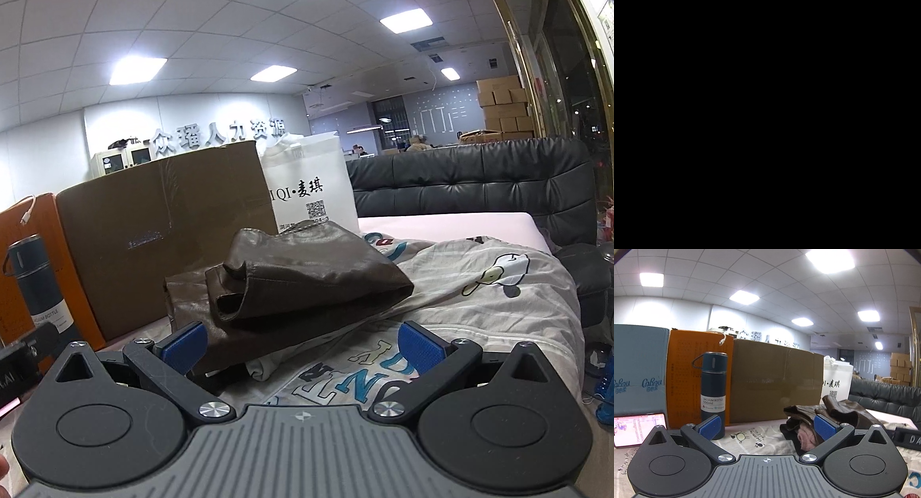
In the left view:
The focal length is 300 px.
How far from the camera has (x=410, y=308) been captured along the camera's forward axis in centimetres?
31.1

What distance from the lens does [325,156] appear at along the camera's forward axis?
662 millimetres

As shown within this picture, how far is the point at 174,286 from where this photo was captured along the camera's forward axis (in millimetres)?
315

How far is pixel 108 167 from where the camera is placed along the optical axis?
9.510 feet

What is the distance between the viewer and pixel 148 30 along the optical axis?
185.9cm

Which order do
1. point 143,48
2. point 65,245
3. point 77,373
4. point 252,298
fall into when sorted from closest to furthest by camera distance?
point 77,373 < point 252,298 < point 65,245 < point 143,48

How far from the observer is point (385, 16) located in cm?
256.4

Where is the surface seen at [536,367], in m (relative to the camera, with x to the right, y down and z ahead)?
(0.070, 0.036, 0.064)

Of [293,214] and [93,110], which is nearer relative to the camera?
[293,214]

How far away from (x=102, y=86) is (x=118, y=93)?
0.404 m

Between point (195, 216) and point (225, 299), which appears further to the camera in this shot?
point (195, 216)

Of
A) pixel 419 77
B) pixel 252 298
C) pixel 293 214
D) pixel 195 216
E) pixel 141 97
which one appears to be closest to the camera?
pixel 252 298

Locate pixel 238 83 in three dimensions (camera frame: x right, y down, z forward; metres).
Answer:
(-1.089, -2.660, 4.128)

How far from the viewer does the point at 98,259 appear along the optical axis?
40.7cm

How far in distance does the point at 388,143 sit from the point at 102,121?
499.6 cm

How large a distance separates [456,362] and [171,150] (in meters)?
4.500

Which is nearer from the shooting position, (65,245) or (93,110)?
(65,245)

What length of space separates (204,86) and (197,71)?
0.668 metres

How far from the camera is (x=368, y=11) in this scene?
242.5 cm

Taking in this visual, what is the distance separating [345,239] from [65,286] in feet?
1.462

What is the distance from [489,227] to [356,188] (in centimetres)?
134.7

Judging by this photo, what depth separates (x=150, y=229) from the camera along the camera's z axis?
46.5cm

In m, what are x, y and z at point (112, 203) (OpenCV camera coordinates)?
(-0.326, -0.079, 0.419)
